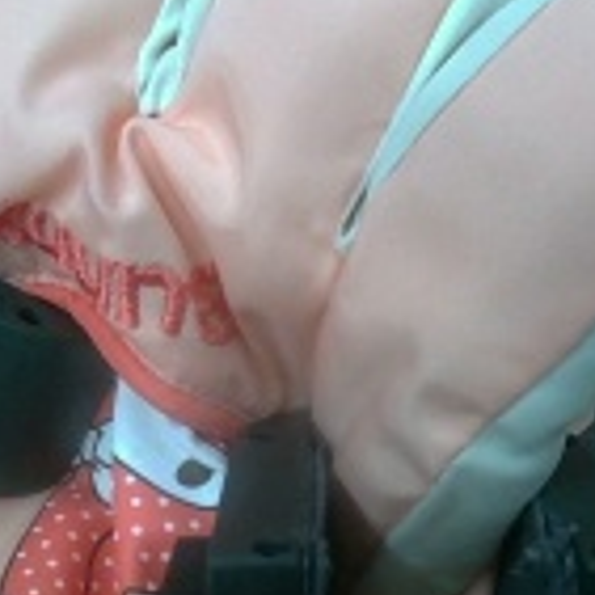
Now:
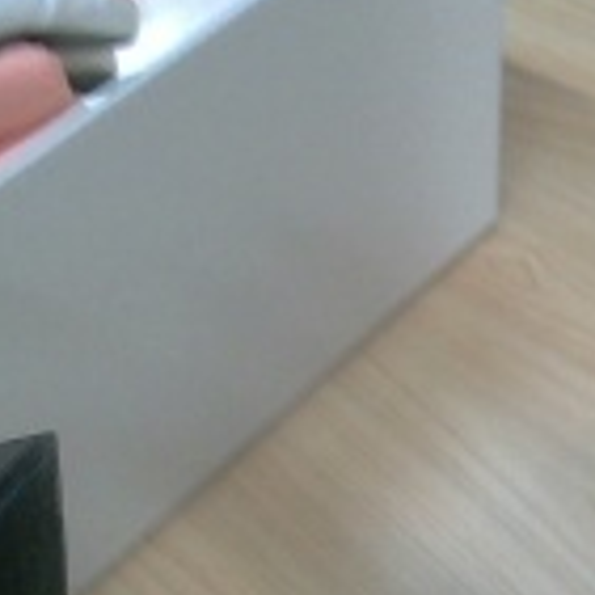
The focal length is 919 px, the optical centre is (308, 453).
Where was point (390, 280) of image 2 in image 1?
out of view
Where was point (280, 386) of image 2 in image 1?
out of view
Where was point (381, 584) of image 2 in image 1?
out of view
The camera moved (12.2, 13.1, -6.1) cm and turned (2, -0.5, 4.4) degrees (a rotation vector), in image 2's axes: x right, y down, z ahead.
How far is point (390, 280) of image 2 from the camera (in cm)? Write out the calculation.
In image 1: out of view, so can't triangulate
Estimated depth ≈ 31.0 cm
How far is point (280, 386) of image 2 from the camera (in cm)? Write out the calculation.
In image 1: out of view, so can't triangulate
Estimated depth ≈ 29.9 cm
